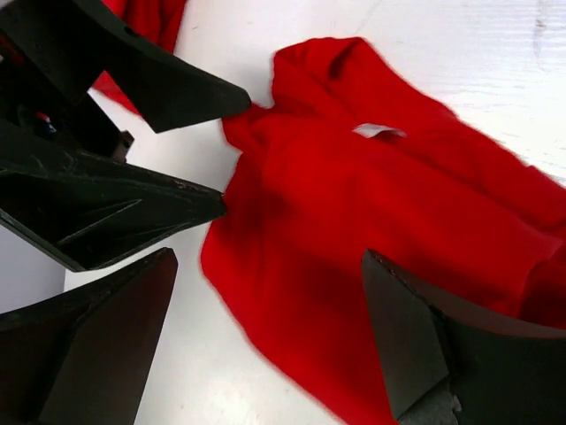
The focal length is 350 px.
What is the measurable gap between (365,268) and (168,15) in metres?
0.366

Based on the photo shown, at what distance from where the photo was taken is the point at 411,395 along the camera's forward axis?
0.094m

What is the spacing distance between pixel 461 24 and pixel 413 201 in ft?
0.358

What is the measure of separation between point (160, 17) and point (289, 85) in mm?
218

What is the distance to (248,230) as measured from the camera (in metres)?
0.247

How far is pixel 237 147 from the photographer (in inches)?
9.63

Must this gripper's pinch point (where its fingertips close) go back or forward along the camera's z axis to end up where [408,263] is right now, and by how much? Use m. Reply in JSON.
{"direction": "forward", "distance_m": 0.019}

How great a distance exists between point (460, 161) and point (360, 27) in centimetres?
12.2

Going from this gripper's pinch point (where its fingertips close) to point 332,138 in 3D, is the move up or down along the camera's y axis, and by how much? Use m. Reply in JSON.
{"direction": "up", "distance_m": 0.061}

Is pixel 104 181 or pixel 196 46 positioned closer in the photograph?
pixel 104 181

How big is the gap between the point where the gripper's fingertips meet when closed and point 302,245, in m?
0.066

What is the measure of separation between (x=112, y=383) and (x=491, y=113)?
0.206 m

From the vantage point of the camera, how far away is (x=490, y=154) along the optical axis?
16.7 centimetres

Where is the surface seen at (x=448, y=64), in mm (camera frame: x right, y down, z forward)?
(94, -87, 195)

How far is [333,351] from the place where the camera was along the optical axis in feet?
0.650

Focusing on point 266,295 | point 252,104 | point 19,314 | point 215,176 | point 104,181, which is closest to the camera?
point 19,314

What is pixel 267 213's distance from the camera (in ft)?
0.756

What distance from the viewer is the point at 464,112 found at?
0.190 metres

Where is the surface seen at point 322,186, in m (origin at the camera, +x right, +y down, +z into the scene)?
(0.022, -0.018, 0.194)

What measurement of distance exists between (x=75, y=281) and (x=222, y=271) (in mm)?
547

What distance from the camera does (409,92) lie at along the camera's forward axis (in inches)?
8.16

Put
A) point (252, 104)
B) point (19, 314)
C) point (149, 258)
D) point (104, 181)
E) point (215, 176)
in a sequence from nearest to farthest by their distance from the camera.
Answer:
point (19, 314) → point (149, 258) → point (104, 181) → point (252, 104) → point (215, 176)

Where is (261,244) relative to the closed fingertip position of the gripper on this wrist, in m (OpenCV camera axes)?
(-0.008, 0.002, 0.085)

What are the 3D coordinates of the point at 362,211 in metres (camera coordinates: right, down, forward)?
(0.042, -0.004, 0.183)

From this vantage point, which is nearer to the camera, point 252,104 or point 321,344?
point 321,344

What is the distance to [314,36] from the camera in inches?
10.16
